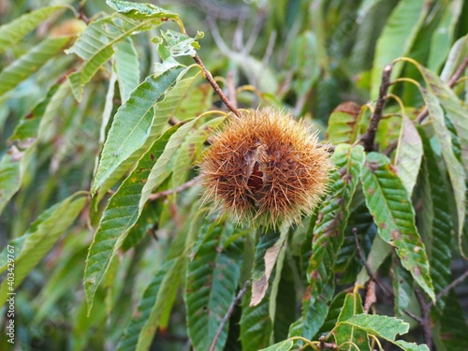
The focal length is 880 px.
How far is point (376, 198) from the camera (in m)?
0.480
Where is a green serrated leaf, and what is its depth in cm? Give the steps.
Pixel: (120, 219)
Endpoints: (88, 309), (176, 125)
Size in the image = sqrt((176 - 88)^2 + (309 - 125)^2) = 204 px
True size ≈ 10.4 cm
Depth = focal length * true size / size in the image = 880 * 10.4 / 204 = 44.9 cm
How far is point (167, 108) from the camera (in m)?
0.459
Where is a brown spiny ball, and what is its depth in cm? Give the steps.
Pixel: (265, 168)
Endpoints: (201, 168), (329, 169)
Size in the image = sqrt((329 - 201)^2 + (169 - 168)^2) = 128 px
True size ≈ 6.5 cm
Depth = focal length * true size / size in the image = 880 * 6.5 / 128 = 44.7 cm
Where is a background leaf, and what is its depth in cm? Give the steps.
Pixel: (396, 218)
Endpoints: (368, 154), (433, 299)
Size in the image = sqrt((433 - 368)^2 + (299 - 154)^2) = 159 px
True size ≈ 8.5 cm
Depth = focal length * true size / size in the image = 880 * 8.5 / 159 = 47.0 cm
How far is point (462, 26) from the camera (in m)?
0.671
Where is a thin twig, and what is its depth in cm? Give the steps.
Pixel: (377, 110)
Endpoints: (366, 150), (390, 65)
Size in the image = sqrt((390 - 366)^2 + (150 - 65)^2) = 88 px
True size ≈ 5.2 cm
Depth = focal length * true size / size in the image = 880 * 5.2 / 88 = 52.0 cm
